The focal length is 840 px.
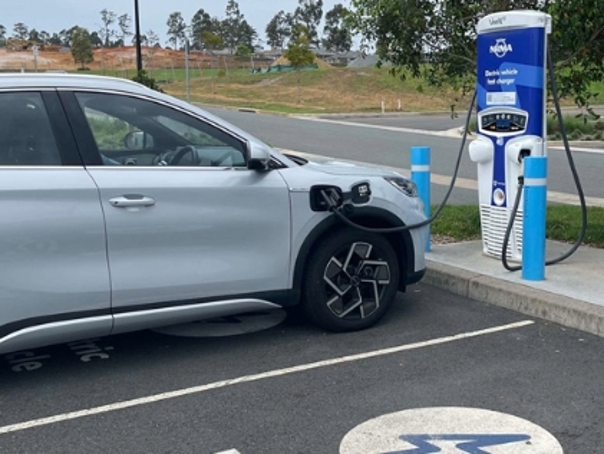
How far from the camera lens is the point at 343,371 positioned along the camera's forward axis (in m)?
4.94

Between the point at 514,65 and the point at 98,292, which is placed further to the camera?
the point at 514,65

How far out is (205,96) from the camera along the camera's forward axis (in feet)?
169

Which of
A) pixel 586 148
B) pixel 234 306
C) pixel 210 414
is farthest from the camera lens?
pixel 586 148

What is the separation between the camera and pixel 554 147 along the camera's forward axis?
860 inches

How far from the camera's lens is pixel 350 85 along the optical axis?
5820 centimetres

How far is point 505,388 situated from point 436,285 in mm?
2337

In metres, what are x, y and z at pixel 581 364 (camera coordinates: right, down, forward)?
(1.67, 0.82, 5.03)

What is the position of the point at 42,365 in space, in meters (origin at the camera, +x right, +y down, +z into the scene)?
(-1.59, 0.85, 5.09)

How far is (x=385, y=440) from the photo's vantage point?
13.1 feet

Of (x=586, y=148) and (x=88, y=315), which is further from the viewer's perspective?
(x=586, y=148)

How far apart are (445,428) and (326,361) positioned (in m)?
1.15

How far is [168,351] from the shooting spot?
538cm

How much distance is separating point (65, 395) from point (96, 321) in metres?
0.44

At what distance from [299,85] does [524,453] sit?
52.6m

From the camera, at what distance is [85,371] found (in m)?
4.98

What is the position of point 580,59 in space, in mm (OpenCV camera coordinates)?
(2707, -1626, 8204)

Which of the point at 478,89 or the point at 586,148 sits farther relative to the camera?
the point at 586,148

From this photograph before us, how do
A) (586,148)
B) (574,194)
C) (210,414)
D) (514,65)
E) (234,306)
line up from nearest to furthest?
1. (210,414)
2. (234,306)
3. (514,65)
4. (574,194)
5. (586,148)

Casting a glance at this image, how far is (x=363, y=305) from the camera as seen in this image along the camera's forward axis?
571 cm

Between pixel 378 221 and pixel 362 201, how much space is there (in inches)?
10.0

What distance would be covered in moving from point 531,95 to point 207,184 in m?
3.07

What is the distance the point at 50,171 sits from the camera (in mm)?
4587
